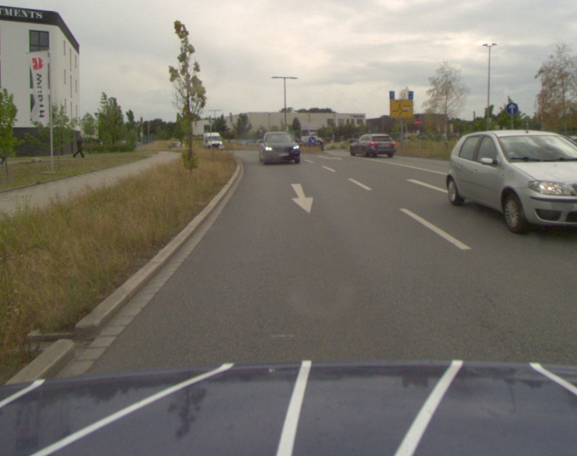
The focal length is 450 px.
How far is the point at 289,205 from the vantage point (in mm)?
10403

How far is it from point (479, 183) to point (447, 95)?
3582 centimetres

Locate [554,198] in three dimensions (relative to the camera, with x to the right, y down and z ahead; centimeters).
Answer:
(346, -38, 567)

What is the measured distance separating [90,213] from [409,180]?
31.0 ft

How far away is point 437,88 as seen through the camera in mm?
38754

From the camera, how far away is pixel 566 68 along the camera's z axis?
80.2ft

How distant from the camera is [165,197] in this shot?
11.3 meters

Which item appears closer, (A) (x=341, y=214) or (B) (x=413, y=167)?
(A) (x=341, y=214)

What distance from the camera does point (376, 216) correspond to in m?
8.61

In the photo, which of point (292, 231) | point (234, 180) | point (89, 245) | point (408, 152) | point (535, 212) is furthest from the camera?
point (408, 152)

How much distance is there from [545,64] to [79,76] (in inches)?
2138

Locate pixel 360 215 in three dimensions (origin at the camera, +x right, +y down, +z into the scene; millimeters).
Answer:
(1437, -263, 8893)

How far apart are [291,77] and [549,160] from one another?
36.2 meters

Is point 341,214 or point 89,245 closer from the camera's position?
point 89,245

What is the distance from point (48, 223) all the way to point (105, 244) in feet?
7.09

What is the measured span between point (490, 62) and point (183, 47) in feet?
120

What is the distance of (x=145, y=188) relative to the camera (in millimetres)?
12579

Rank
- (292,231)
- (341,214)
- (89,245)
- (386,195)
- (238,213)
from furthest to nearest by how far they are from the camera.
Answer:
(386,195), (238,213), (341,214), (292,231), (89,245)

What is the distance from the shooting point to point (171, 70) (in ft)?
47.8

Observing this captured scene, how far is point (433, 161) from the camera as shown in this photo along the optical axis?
2376 cm

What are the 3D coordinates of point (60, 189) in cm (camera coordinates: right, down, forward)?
(-672, -119, 1357)

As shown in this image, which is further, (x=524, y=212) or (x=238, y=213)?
(x=238, y=213)

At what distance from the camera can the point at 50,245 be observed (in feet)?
22.7
